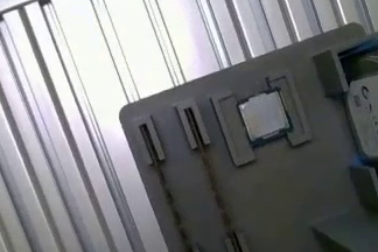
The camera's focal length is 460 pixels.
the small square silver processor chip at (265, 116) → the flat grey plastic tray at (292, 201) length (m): 0.073
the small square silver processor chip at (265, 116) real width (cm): 3.3
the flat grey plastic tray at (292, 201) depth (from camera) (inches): 14.6
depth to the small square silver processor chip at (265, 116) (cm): 35.2
